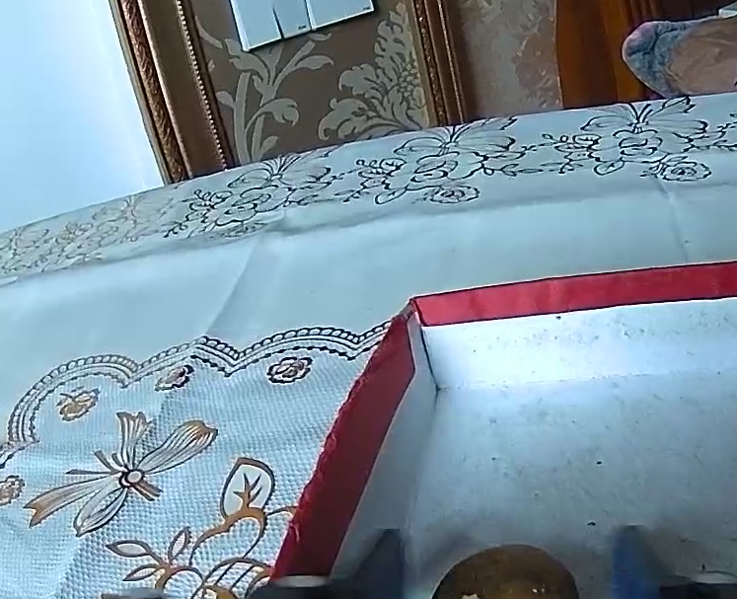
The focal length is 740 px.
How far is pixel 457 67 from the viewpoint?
962 millimetres

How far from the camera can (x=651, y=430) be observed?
195mm

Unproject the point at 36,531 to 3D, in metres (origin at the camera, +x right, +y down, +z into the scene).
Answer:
(-0.120, 0.077, 0.234)

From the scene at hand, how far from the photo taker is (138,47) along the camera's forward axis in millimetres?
730

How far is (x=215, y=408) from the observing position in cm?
27.1

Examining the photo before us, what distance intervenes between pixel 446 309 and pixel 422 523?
0.214ft

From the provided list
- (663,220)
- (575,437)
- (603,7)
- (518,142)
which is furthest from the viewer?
(603,7)

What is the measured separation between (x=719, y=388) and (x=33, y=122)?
76.4 cm

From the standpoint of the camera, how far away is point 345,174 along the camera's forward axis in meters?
0.47

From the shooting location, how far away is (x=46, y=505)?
246 mm

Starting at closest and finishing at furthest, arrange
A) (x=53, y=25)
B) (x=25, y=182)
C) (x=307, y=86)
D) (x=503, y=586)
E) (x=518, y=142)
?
(x=503, y=586) < (x=518, y=142) < (x=53, y=25) < (x=25, y=182) < (x=307, y=86)

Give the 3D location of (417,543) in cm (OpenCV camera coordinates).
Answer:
(1.2, 6.3, 18.4)

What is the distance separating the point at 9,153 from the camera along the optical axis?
75.3cm

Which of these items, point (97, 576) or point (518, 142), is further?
point (518, 142)

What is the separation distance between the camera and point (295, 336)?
0.30 m

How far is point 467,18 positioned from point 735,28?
1.257ft

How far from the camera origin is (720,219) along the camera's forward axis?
0.981 feet

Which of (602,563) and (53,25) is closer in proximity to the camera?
(602,563)

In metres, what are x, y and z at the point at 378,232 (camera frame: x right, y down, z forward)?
(0.004, -0.033, 0.367)

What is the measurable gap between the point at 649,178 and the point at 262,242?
0.663 ft

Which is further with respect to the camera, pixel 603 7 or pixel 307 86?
pixel 603 7

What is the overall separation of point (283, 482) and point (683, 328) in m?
0.13

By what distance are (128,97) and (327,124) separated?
0.811 feet
